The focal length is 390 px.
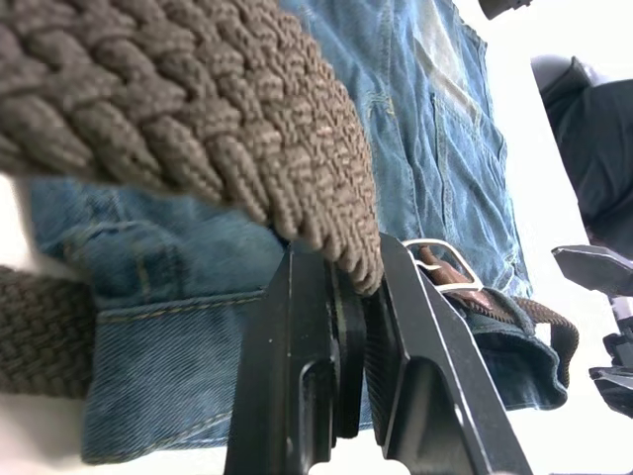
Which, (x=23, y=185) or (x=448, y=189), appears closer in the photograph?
(x=23, y=185)

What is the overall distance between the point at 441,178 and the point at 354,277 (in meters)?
0.298

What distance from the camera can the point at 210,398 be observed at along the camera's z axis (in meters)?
0.125

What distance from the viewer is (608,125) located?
869mm

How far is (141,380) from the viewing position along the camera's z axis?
0.113 metres

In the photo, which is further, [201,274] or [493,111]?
[493,111]

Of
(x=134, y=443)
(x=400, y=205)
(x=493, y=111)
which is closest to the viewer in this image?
(x=134, y=443)

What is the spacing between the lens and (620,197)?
83.5cm

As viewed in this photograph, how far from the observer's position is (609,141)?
86.0 centimetres

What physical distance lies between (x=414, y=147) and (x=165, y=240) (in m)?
0.230

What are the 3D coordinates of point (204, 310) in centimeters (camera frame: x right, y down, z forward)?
(-3.5, 2.4, 12.6)

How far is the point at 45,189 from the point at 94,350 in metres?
0.054

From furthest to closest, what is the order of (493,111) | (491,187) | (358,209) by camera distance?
(493,111), (491,187), (358,209)

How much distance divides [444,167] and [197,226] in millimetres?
266

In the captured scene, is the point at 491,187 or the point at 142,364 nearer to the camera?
the point at 142,364

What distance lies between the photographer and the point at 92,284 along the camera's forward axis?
11.3 cm

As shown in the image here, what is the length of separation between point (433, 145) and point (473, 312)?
6.56 inches

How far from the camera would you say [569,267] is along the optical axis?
0.249 meters

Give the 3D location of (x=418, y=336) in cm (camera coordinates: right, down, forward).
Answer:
(1.6, 1.6, 6.1)

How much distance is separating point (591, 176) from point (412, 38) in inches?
28.14

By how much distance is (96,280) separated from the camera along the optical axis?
0.113 m

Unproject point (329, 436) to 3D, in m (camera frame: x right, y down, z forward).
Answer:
(0.003, 0.032, 0.062)

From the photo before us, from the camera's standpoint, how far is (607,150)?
858 mm
